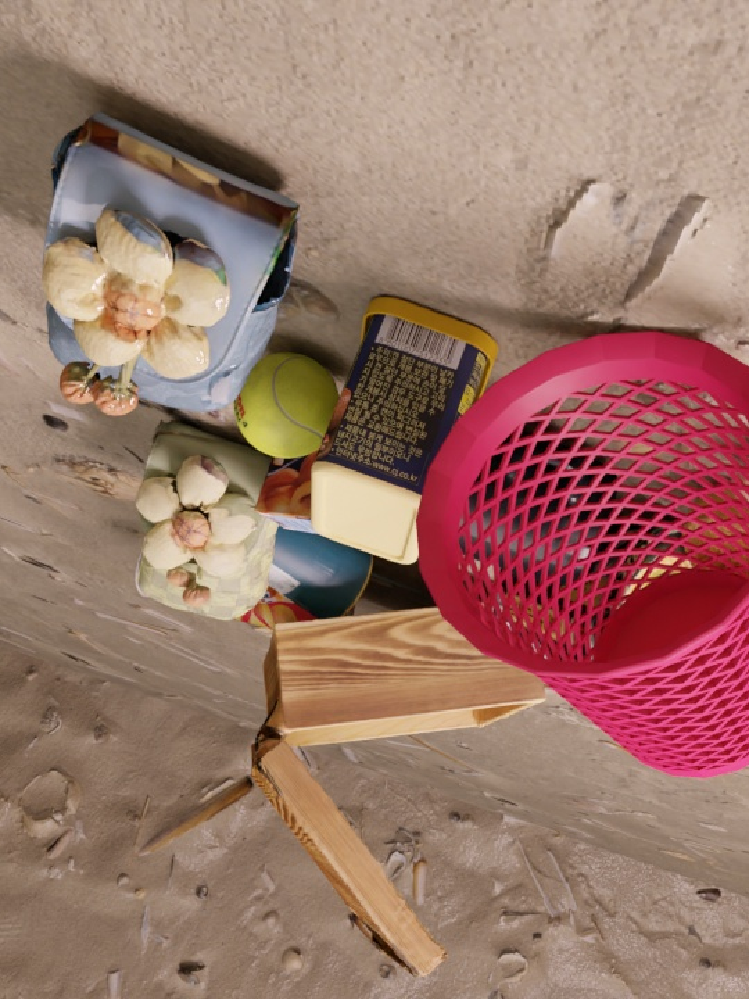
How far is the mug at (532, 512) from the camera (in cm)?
77.2
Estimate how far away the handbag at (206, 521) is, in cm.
100.0
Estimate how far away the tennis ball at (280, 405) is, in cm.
78.7
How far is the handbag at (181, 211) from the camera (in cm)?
64.0
